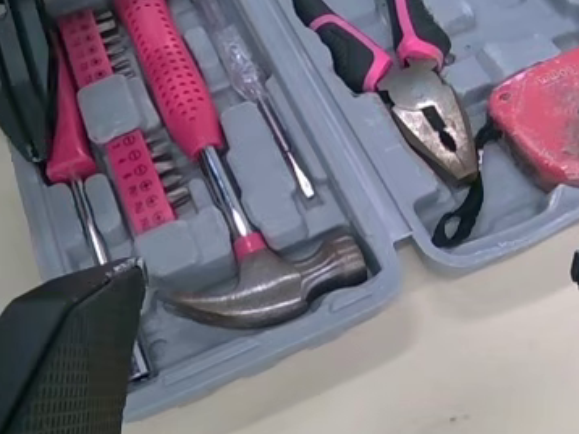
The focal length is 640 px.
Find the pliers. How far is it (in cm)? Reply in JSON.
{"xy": [422, 104], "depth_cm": 25.3}
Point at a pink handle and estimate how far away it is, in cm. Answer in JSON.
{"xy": [178, 88], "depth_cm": 26.6}
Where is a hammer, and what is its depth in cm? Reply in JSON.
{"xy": [275, 290], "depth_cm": 22.4}
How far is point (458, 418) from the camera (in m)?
0.212
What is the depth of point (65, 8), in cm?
29.6
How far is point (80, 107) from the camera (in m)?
0.267
